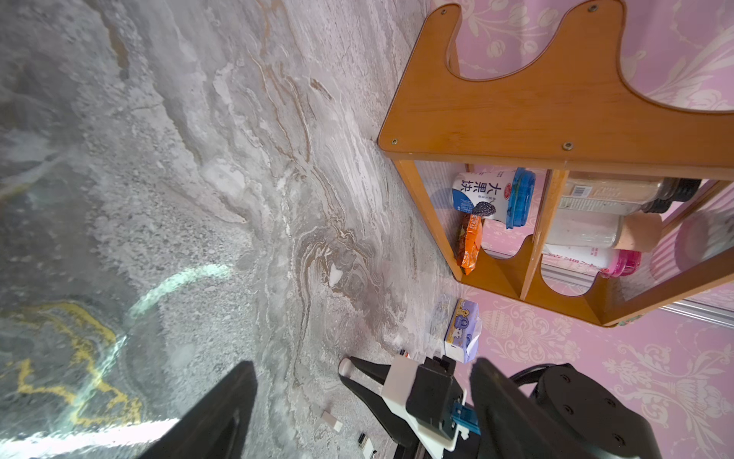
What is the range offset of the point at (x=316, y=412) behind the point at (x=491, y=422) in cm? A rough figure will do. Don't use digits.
Seventeen centimetres.

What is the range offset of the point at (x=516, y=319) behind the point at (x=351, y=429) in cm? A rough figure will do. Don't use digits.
Fifty-one centimetres.

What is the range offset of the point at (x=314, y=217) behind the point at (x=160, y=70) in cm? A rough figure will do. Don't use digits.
Nine centimetres.

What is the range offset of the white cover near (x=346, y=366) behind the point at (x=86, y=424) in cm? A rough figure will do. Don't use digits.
Sixteen centimetres.

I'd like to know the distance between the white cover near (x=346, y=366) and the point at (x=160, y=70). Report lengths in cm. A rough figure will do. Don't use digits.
Twenty-seven centimetres.

